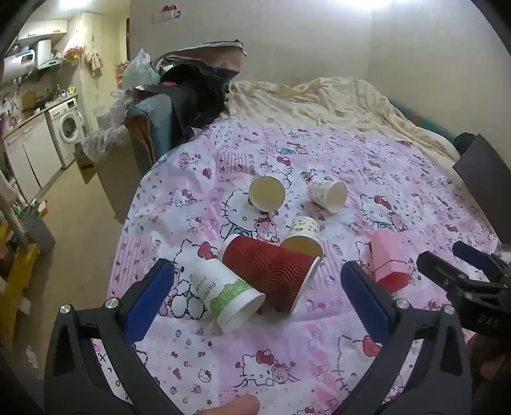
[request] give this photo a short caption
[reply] paper cups scattered on a bed
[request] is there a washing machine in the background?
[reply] yes, there's a white one over on the left.
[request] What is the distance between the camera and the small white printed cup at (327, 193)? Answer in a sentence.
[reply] It's about 37.4 cm away.
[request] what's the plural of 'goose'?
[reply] geese
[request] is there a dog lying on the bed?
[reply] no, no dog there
